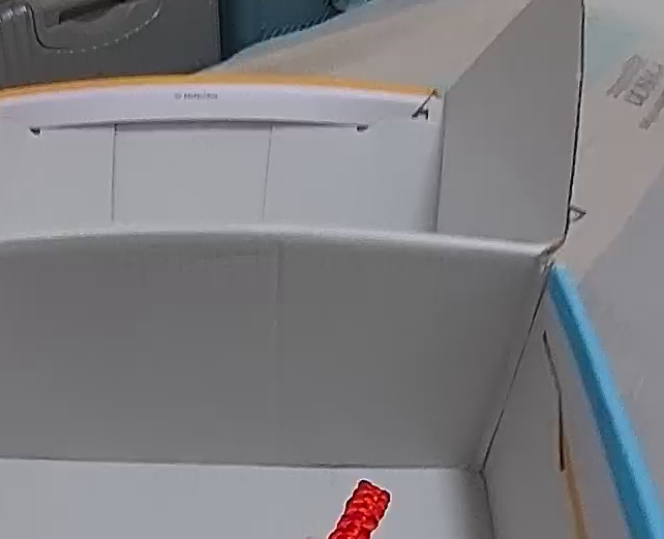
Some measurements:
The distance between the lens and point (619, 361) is 355 mm.
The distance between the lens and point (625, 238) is 494 mm.
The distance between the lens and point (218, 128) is 431 mm.
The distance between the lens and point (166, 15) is 826 mm.
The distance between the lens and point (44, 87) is 427 mm.
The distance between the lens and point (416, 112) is 438 mm.
